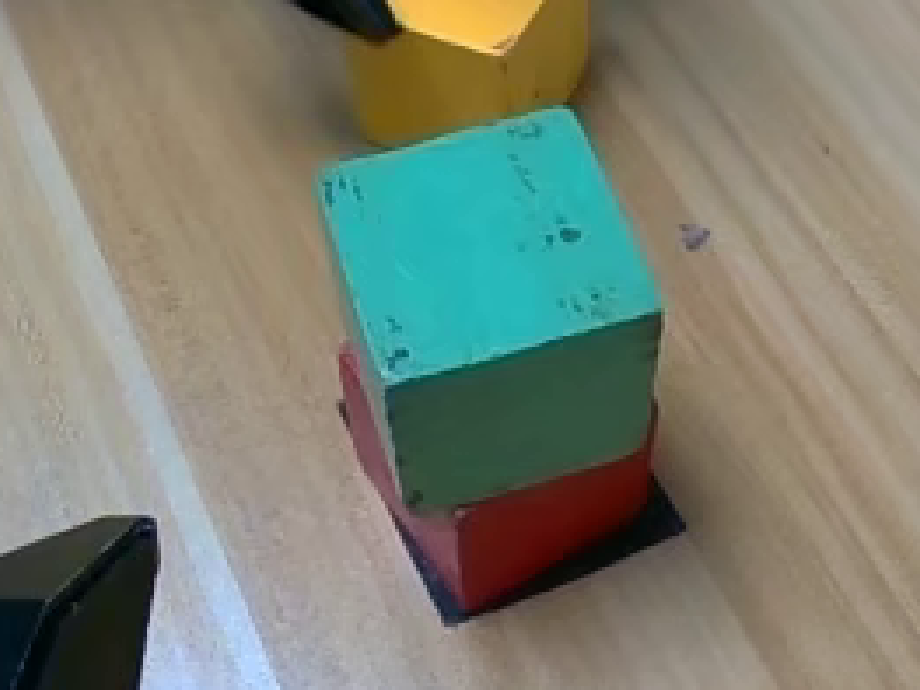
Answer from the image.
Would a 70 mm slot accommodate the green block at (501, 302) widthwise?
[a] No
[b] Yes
[b]
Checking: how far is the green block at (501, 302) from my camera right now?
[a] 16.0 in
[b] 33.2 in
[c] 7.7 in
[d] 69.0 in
[c]
